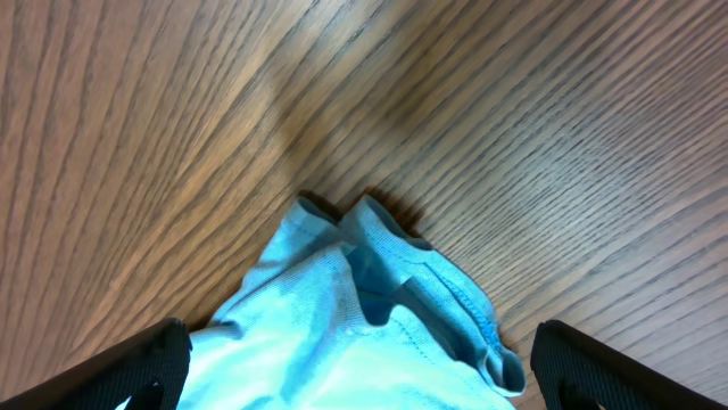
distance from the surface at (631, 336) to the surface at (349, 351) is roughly 143 mm
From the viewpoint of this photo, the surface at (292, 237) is 166 mm away.
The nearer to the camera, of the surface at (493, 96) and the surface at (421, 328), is the surface at (493, 96).
